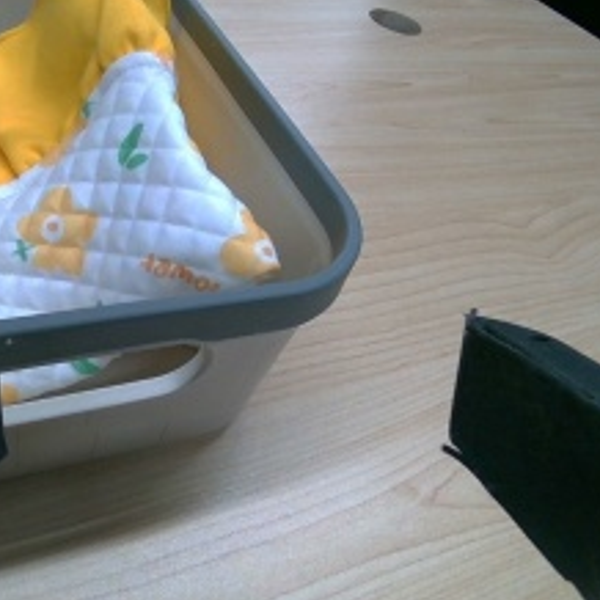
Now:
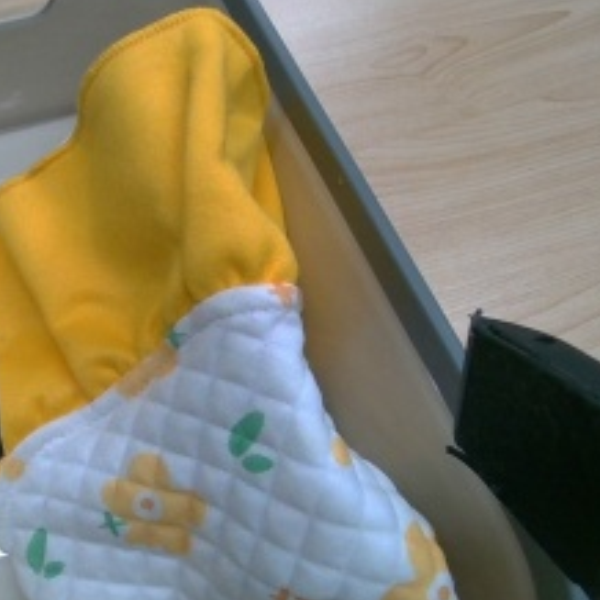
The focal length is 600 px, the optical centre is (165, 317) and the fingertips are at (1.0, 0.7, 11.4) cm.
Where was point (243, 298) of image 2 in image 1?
[135, 59]
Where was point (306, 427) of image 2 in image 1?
[171, 124]
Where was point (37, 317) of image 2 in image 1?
out of view
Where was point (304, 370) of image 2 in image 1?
[172, 102]
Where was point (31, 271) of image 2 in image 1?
out of view
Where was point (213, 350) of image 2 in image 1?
[112, 99]
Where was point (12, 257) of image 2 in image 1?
out of view
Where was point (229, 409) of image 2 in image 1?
[120, 132]
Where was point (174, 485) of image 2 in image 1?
[76, 208]
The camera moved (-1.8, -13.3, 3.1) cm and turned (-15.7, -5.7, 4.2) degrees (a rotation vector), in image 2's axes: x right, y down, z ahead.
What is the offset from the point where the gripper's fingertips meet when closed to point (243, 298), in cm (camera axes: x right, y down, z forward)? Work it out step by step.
Same point in image 1: (135, 59)
Lens distortion: small
Corrected for the turn = (135, 59) rotated by (15.7, 5.7, -4.2) degrees = (166, -166)
Parallax in y = -166 - 298 = -464 px
Pixels from centre = -166 - 317 = -483 px
Depth = (focal length * move down - pixels from centre * move ahead) / parallax = (600 * (-13.3) - (-483) * 3.1) / (-464) = (-7980 - (-1497.3)) / (-464) = -6482.7 / (-464) = 14.0 cm
Right of the camera = (x - centre x) * depth / focal length = (243 - 165) * 14.0 / 600 = 1.8 cm
Down from the camera = (y - centre y) * depth / focal length = (298 - 317) * 14.0 / 600 = -0.4 cm
Offset = (right, down, depth) - fingertips = (1.8, -0.4, 14.0) - (1.0, 0.7, 11.4) = (0.8, -1.1, 2.6) cm
Would closing now pinch that exact spot? no
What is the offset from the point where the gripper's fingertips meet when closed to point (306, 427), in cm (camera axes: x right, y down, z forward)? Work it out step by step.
Same point in image 1: (171, 124)
Lens distortion: small
Corrected for the turn = (171, 124) rotated by (15.7, 5.7, -4.2) degrees = (213, -85)
Parallax in y = -85 - 427 = -512 px
Pixels from centre = -85 - 317 = -402 px
Depth = (focal length * move down - pixels from centre * move ahead) / parallax = (600 * (-13.3) - (-402) * 3.1) / (-512) = (-7980 - (-1246.2)) / (-512) = -6733.8 / (-512) = 13.2 cm
Right of the camera = (x - centre x) * depth / focal length = (306 - 165) * 13.2 / 600 = 3.1 cm
Down from the camera = (y - centre y) * depth / focal length = (427 - 317) * 13.2 / 600 = 2.4 cm
Offset = (right, down, depth) - fingertips = (3.1, 2.4, 13.2) - (1.0, 0.7, 11.4) = (2.1, 1.7, 1.8) cm
Would closing now pinch that exact spot? no
